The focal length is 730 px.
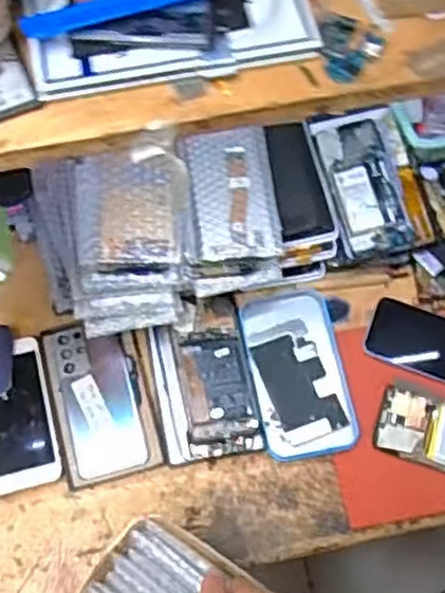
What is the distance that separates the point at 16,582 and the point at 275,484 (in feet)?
0.897

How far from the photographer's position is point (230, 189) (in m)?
0.722

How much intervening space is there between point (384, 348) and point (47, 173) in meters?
0.676

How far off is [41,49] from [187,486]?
463mm

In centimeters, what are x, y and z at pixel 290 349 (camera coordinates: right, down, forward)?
(7.3, 5.8, 79.7)

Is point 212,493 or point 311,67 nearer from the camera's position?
point 311,67

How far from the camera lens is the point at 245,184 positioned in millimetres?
728

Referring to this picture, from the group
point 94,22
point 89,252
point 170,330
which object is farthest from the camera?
point 170,330

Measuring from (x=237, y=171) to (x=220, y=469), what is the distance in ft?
0.993

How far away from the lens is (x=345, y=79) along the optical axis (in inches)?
17.35

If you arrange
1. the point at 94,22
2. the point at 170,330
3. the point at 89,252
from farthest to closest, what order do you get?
the point at 170,330, the point at 89,252, the point at 94,22

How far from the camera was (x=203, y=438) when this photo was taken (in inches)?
29.13

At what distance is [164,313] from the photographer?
0.728 metres

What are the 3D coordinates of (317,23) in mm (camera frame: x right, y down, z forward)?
(58, -166, 451)

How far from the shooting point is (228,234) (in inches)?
27.74

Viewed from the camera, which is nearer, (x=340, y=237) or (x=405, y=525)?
(x=405, y=525)

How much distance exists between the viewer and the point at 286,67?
0.444m

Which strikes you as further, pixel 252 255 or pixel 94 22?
pixel 252 255

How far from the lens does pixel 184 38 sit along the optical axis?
42.5cm

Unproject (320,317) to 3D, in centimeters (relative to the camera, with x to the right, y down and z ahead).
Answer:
(10.8, 2.4, 80.8)

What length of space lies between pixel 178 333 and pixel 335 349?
0.561 feet

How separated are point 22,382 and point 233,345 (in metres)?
0.227

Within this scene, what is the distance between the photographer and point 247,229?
71.1 centimetres
